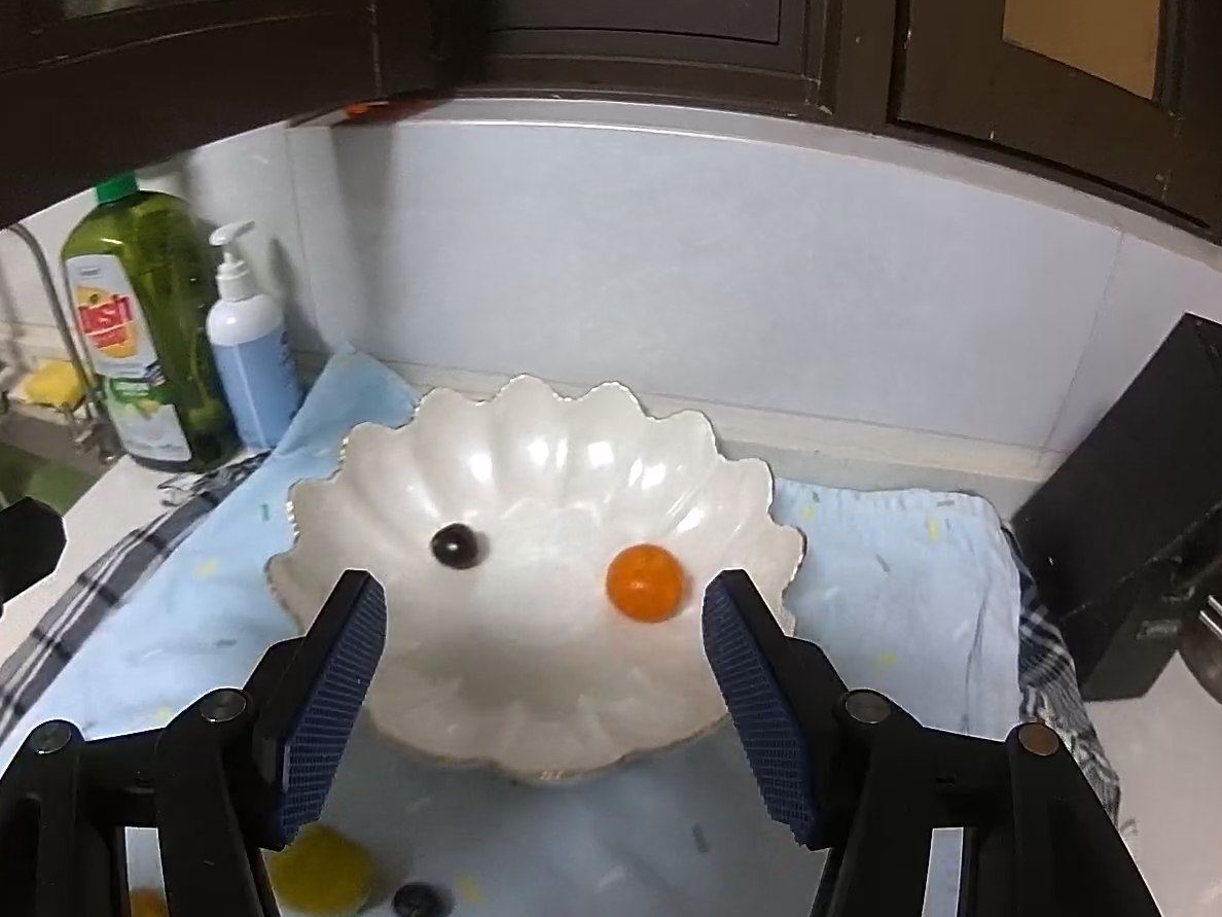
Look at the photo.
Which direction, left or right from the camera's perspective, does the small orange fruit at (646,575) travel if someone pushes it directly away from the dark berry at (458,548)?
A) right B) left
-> A
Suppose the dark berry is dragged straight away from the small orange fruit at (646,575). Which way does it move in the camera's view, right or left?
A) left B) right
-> A
